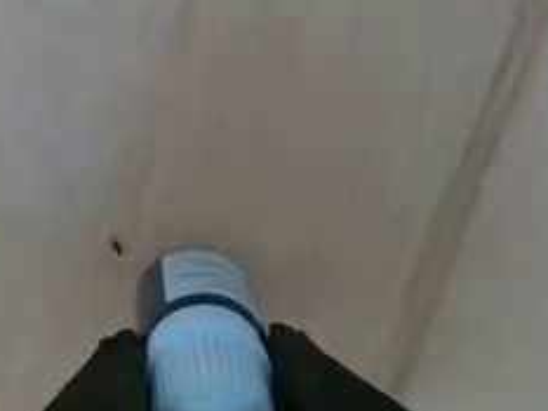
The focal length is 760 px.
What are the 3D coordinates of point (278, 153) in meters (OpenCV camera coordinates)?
(0.000, -0.008, 0.121)

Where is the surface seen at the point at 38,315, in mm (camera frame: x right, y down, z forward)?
(-39, 18, 121)

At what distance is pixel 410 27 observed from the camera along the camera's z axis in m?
0.119

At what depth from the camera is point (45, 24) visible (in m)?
0.114

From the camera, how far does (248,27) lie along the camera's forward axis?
0.383 ft

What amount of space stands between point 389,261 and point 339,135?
0.071 feet

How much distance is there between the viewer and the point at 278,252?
123 millimetres

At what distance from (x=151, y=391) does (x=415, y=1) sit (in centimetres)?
6.9

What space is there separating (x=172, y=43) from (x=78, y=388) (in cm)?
5.7

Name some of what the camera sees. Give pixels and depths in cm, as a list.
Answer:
- tiny food coloring bottle [205, 407]: 8.5 cm

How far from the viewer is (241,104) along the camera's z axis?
4.67 inches

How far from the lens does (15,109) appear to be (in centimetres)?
11.5

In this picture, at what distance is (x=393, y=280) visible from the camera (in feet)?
0.413

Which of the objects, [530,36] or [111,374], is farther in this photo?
[530,36]

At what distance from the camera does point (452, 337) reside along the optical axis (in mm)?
128

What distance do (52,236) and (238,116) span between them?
1.39 inches

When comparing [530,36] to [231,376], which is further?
[530,36]
